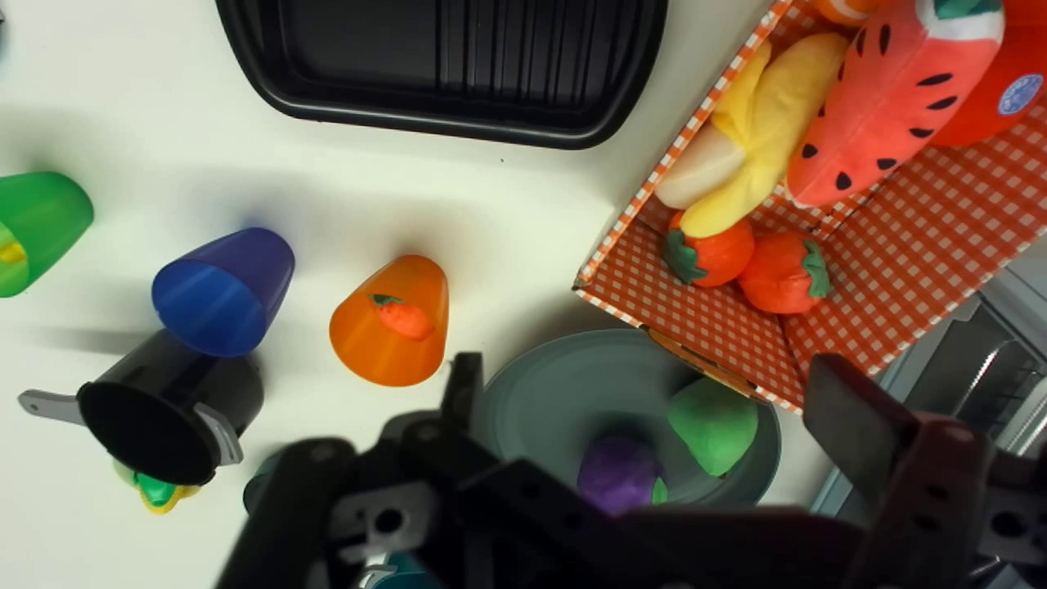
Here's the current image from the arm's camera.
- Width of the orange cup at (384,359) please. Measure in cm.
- 9.2cm
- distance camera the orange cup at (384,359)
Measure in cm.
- 43.1cm
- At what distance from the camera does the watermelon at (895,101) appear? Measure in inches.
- 10.0in
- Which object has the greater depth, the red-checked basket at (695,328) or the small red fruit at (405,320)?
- the small red fruit
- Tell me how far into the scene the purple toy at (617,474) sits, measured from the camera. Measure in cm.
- 46.7cm
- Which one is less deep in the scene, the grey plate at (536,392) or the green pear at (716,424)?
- the green pear
